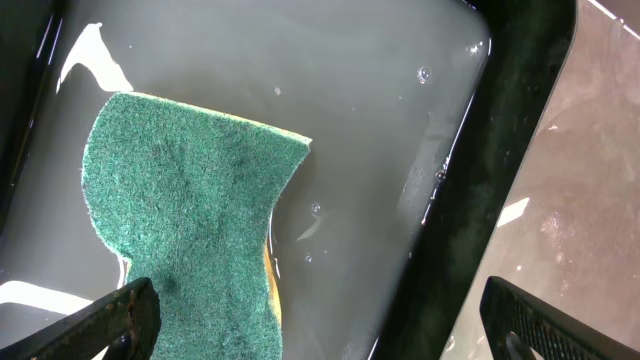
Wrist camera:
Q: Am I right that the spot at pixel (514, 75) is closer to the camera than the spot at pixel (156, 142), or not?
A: Nope.
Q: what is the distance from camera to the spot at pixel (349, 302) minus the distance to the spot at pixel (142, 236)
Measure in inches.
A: 2.6 in.
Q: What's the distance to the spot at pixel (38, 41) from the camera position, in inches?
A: 4.3 in.
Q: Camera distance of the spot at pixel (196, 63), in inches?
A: 5.1 in.
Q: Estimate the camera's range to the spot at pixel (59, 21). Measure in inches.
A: 4.5 in.
